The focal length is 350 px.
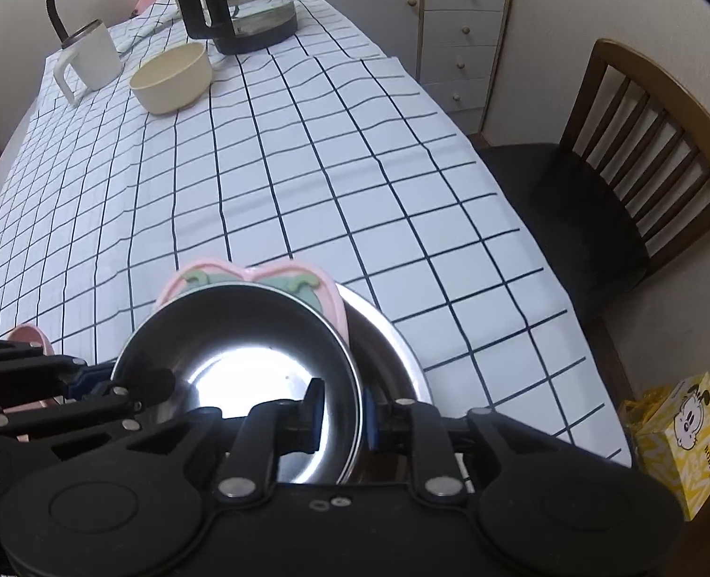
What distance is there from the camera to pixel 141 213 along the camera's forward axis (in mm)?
291

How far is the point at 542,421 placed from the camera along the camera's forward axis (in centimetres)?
19.7

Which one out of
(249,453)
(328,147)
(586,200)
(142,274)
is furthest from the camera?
(586,200)

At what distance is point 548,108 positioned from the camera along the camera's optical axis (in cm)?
83.9

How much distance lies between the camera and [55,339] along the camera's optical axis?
0.784 ft

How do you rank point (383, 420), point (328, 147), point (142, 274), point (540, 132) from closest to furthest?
point (383, 420) < point (142, 274) < point (328, 147) < point (540, 132)

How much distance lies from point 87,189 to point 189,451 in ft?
1.370

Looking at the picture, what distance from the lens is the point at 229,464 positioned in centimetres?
6.0

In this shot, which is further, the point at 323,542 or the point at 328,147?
the point at 328,147

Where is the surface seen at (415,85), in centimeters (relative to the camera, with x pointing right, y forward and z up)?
(6.8, 33.9, 22.6)

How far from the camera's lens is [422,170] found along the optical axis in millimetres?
289

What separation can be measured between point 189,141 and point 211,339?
0.277 meters

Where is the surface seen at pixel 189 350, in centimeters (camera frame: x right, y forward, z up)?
(-8.4, 16.1, -3.1)

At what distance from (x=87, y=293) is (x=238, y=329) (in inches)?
8.45

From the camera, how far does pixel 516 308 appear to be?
231 mm

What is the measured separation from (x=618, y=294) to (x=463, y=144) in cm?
53.6

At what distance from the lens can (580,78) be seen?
656mm

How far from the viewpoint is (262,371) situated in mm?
164

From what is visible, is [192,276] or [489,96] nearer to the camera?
[192,276]

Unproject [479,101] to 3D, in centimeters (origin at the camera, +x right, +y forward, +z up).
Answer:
(45.3, 108.2, 67.9)

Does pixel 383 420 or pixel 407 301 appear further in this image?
pixel 407 301

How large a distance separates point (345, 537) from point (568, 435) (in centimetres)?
21.7

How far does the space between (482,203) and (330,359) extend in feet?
0.649
